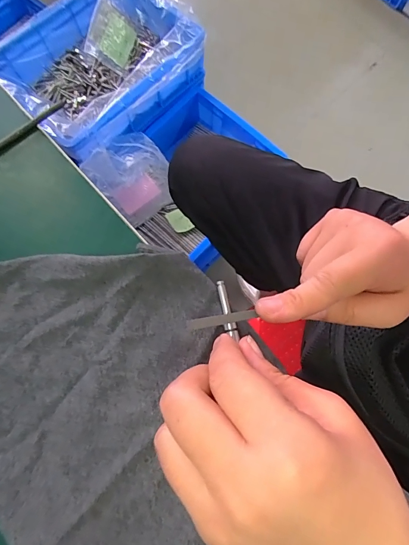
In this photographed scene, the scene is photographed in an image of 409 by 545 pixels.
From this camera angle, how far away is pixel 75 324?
183 mm

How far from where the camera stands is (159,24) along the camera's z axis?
0.790 m

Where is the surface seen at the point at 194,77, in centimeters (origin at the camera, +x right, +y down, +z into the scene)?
(-2.1, -46.0, 81.6)

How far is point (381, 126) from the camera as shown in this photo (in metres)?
1.138

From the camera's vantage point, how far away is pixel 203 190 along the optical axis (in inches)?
18.79

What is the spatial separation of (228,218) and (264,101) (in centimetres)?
80.8

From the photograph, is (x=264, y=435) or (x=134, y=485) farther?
(x=134, y=485)

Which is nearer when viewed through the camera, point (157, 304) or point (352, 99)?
point (157, 304)

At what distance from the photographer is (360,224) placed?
19.2 cm

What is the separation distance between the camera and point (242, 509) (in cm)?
10.9

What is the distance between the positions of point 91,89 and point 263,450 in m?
0.873

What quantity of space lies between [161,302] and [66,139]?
611 millimetres

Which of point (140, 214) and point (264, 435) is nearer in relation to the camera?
point (264, 435)

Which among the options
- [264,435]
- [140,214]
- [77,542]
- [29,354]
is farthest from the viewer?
[140,214]

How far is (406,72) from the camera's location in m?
1.092

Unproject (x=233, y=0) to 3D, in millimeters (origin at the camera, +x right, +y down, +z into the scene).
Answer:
(94, -860, 1089)

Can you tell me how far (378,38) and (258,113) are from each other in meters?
0.456

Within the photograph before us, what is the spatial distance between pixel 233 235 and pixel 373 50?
3.367 feet

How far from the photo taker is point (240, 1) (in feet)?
3.525

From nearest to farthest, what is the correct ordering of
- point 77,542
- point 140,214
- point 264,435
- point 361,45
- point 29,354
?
point 264,435 < point 77,542 < point 29,354 < point 140,214 < point 361,45

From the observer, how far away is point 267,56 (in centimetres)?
105.2

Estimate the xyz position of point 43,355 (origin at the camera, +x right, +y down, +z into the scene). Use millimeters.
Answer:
(-83, 43, 182)

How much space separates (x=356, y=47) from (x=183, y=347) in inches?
50.54
